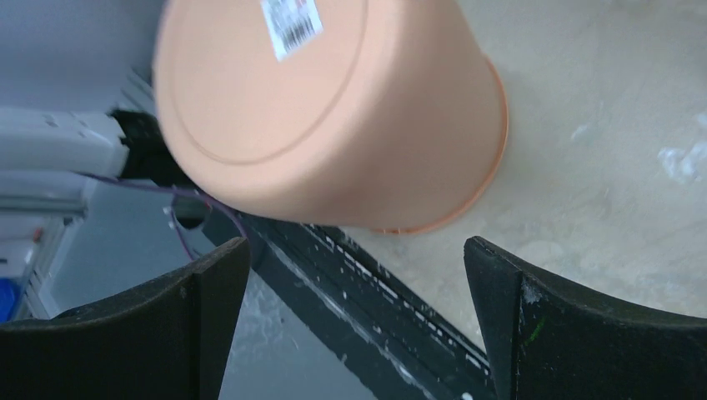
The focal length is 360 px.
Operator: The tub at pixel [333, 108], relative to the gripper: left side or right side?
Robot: left
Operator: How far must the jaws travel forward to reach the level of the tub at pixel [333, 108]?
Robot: 2.7in
